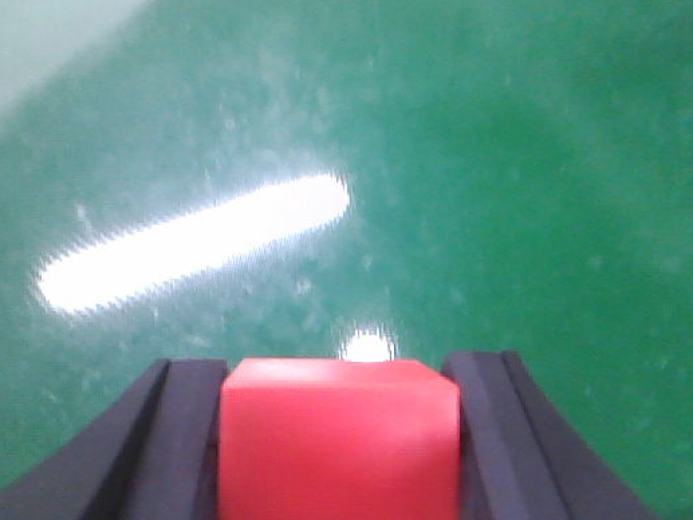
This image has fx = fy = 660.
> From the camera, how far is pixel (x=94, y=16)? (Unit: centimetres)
Somewhere near 50 cm.
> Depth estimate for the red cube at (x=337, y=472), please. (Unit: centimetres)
Close to 10 cm.
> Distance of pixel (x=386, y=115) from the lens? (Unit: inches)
That's 18 in.
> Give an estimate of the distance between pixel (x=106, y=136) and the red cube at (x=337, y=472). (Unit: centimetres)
Roughly 39 cm.
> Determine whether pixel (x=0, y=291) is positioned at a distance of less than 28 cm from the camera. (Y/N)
N
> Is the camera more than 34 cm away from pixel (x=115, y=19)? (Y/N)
Y
